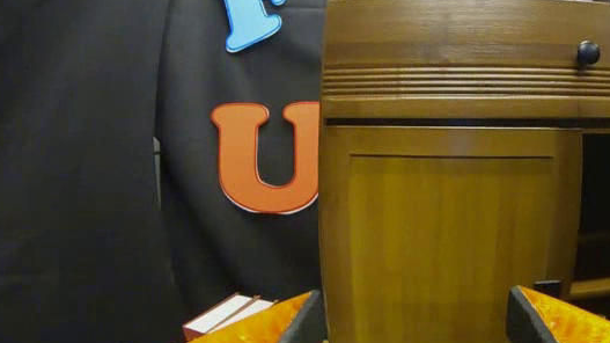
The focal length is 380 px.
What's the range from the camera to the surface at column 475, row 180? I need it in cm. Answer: Maybe 32.9 centimeters.
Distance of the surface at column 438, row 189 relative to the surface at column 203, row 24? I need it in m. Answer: Straight line: 0.796 meters.
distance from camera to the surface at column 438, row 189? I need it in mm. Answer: Looks like 342 millimeters.
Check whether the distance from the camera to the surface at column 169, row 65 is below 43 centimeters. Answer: No.
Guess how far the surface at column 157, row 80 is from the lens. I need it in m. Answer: About 0.885 meters.
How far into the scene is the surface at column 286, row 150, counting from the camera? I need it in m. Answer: Looks like 0.848 meters.
